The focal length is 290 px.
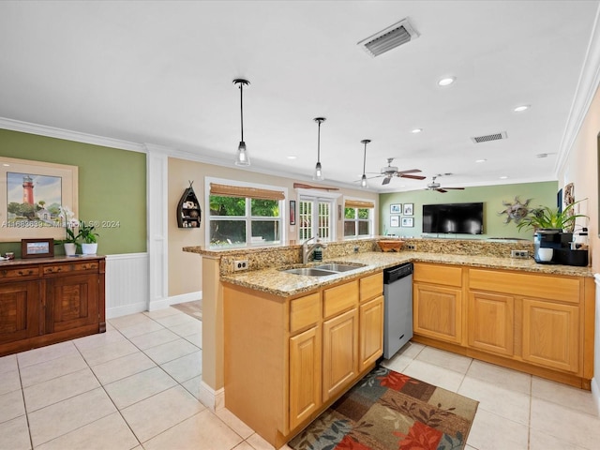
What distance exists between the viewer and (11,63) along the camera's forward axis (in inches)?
78.7

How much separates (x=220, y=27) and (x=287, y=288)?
1550 millimetres

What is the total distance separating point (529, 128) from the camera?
135 inches

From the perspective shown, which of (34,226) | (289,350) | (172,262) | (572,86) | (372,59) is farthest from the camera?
(172,262)

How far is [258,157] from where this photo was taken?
488cm

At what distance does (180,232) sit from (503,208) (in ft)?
26.7

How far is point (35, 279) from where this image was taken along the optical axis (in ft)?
9.53

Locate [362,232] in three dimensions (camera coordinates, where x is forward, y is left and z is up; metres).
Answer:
(9.29, -2.02, -0.26)

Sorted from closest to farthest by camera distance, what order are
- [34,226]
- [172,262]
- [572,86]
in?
[572,86] < [34,226] < [172,262]

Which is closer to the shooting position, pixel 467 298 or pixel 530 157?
pixel 467 298

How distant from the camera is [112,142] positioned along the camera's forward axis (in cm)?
382

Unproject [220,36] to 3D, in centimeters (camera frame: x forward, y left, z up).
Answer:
(173, 48, 114)

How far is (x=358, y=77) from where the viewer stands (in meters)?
2.22

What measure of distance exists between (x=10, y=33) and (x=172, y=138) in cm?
206

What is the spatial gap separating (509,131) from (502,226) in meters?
5.31

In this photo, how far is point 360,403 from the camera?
79.8 inches

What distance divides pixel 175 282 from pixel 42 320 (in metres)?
1.65

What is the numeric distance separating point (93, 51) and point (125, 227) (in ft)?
8.66

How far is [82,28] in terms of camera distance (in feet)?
5.46

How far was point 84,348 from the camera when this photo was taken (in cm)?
293

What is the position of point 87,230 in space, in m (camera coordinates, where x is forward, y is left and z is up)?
(3.49, 2.58, -0.06)

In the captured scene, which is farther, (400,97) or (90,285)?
(90,285)

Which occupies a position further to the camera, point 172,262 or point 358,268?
point 172,262
